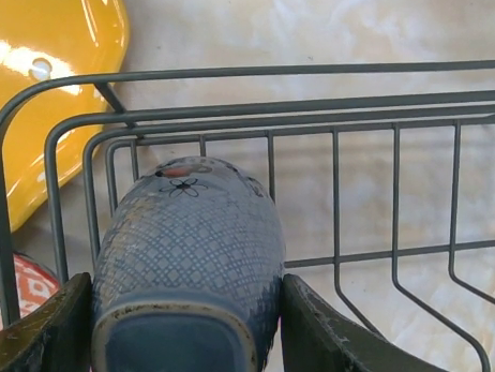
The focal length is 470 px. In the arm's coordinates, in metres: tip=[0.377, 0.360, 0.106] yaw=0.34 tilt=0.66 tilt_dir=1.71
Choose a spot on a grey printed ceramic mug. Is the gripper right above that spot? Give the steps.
Grey printed ceramic mug: at (192, 251)
Where the gripper would land: (191, 286)
Error right in the image ≈ -0.004 m
Error up in the image ≈ 0.019 m
Image right, in the arm's axes = (cos(yaw), sin(yaw)) = (cos(0.34), sin(0.34)) = (0.943, 0.333)
Image up, in the arm's axes = (-sin(yaw), cos(yaw)) = (-0.333, 0.943)
Move = error right × image right + error up × image up = -0.004 × (0.943, 0.333) + 0.019 × (-0.333, 0.943) = (-0.010, 0.017) m
Target = tip + move = (0.377, 0.360) + (-0.010, 0.017) = (0.367, 0.377) m
Length of the move = √((-0.010)² + 0.017²) = 0.01972 m
Lined up (within 0.02 m)? 0.01972 < 0.02, so yes
